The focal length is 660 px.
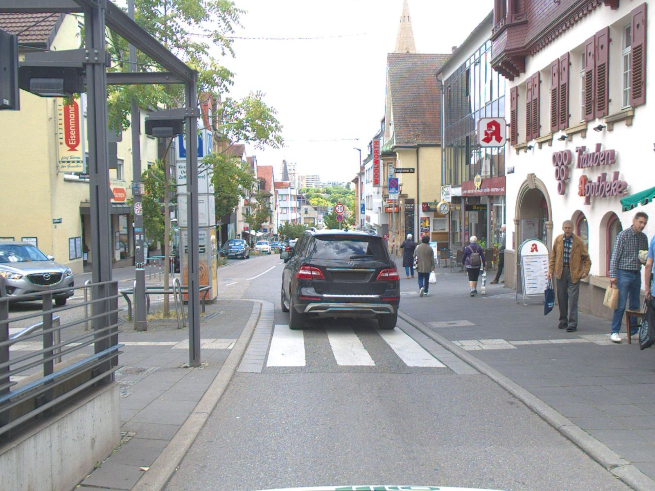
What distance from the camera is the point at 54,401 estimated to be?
3.94m

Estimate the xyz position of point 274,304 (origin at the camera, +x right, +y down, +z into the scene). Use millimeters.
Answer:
(-1326, 1392, 16526)

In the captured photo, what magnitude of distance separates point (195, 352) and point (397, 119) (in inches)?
1574

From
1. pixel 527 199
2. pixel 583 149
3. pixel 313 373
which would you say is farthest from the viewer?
pixel 527 199

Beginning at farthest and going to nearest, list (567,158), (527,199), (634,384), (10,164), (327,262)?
(10,164), (527,199), (567,158), (327,262), (634,384)

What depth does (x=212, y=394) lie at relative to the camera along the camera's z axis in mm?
6780

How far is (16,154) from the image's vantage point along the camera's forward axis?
86.7ft

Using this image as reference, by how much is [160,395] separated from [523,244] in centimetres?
1056

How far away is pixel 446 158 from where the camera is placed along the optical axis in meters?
45.4

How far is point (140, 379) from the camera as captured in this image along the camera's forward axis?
7228 mm

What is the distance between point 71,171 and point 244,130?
16.9m

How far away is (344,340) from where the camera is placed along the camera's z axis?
417 inches

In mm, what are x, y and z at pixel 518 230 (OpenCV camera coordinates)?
(5231, -398, 17890)

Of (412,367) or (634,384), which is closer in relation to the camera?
(634,384)

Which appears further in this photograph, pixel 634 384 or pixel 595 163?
pixel 595 163

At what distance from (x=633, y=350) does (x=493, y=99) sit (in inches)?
917

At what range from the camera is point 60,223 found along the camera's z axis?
27221 mm

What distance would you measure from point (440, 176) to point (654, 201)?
36.8 m

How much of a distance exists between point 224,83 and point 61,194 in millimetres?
19415

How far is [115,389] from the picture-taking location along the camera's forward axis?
4.78 metres

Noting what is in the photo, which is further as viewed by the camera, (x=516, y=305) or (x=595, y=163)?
(x=516, y=305)

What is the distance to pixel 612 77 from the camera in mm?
11790

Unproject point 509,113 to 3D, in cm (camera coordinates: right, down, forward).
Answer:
(526, -365, 1895)
